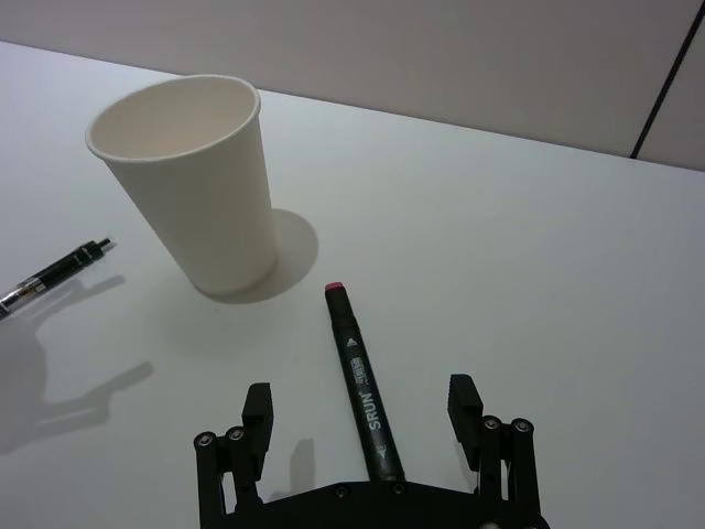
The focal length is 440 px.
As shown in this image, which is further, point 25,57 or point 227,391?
point 25,57

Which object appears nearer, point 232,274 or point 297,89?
point 232,274

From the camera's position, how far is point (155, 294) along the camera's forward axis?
0.991 feet

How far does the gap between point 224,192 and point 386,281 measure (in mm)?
125

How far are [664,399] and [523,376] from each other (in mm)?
74

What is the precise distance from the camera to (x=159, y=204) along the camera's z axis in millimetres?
225

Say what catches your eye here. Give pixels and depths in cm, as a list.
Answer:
- counter [529,254]: 30.3 cm
- pen [350,342]: 24.7 cm
- cup [199,187]: 22.0 cm

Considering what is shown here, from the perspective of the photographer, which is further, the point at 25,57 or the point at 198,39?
the point at 25,57

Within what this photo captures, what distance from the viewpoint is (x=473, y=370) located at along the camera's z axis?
0.25m

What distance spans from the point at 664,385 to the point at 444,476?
13.5cm

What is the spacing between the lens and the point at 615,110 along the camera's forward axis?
1.118ft

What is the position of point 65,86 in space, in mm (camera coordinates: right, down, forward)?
(-343, -215, 518)

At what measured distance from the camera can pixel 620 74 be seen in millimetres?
322

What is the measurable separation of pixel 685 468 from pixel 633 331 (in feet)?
0.25

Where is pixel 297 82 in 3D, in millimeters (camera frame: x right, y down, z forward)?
(-55, -193, 455)

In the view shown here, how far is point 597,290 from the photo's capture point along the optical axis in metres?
0.28

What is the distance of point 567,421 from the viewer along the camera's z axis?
0.763 ft

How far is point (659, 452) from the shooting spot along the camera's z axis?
22.0cm
